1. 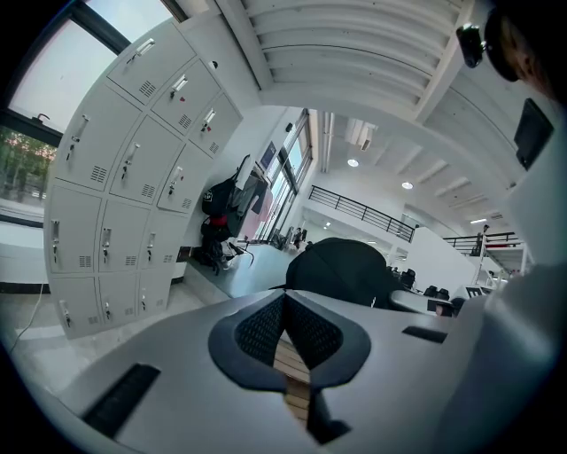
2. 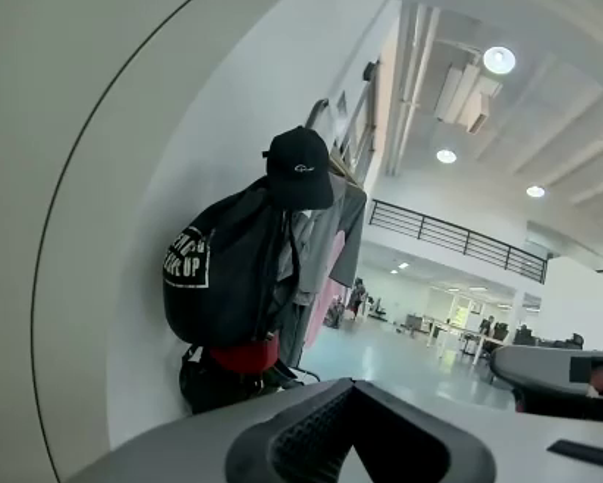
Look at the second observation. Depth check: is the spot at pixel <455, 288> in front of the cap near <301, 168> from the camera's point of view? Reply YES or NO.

NO.

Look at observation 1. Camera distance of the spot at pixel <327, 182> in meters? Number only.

6.59

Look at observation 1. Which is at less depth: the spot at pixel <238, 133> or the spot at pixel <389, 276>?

spot at pixel <389, 276>

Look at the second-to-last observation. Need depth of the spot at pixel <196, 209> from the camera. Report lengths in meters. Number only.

1.40

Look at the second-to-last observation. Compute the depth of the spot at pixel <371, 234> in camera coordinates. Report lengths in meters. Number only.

5.95

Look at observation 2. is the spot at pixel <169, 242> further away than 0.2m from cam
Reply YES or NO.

YES.

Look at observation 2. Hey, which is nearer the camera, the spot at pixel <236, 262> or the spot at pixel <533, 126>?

spot at pixel <236, 262>

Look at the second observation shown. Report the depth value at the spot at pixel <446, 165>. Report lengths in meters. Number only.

5.71

